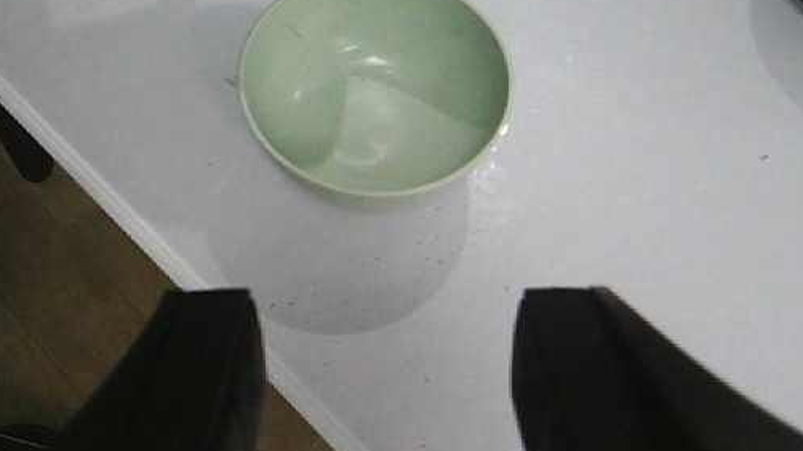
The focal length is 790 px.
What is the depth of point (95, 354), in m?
1.080
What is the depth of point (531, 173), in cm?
42.3
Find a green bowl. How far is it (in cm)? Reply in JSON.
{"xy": [376, 75], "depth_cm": 42.6}
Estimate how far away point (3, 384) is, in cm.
105.5
